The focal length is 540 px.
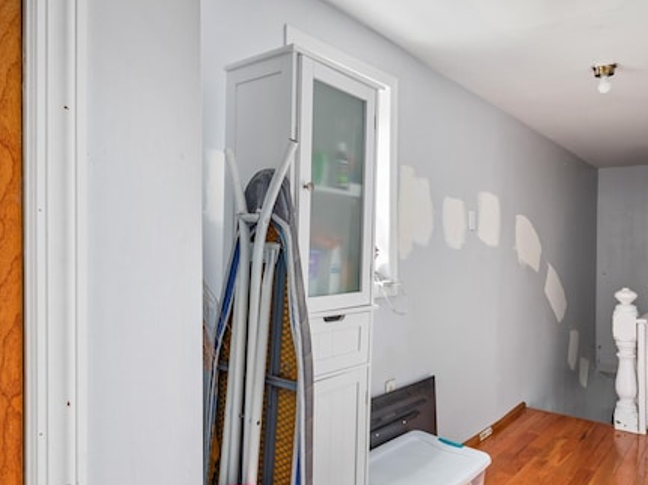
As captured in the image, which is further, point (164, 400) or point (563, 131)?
point (563, 131)

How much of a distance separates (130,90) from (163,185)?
0.42 ft

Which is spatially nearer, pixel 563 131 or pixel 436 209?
pixel 436 209

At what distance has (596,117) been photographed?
12.5 ft

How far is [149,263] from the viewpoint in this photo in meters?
0.75

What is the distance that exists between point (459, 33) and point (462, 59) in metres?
0.34

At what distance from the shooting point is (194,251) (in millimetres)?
812

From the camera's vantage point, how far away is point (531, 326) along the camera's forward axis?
4181mm

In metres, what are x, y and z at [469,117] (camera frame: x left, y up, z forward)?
(-0.93, 0.79, 3.36)

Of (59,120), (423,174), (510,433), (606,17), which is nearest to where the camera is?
(59,120)

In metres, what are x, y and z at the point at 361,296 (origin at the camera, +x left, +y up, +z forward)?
(-0.13, -0.19, 1.87)

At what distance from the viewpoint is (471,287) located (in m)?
3.38

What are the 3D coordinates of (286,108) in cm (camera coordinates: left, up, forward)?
(11, 40, 164)

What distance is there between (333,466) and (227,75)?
1.33 meters

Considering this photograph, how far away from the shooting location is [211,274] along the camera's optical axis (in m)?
1.81

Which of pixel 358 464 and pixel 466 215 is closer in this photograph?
pixel 358 464

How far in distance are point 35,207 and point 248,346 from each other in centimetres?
99

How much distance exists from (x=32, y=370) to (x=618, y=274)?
622 cm

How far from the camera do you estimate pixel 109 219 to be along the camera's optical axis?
0.71 metres

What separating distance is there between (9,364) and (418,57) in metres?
2.60

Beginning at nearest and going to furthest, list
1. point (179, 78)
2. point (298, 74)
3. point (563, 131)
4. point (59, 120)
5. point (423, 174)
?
point (59, 120) < point (179, 78) < point (298, 74) < point (423, 174) < point (563, 131)

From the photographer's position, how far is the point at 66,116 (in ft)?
2.19

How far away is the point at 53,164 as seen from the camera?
660 mm
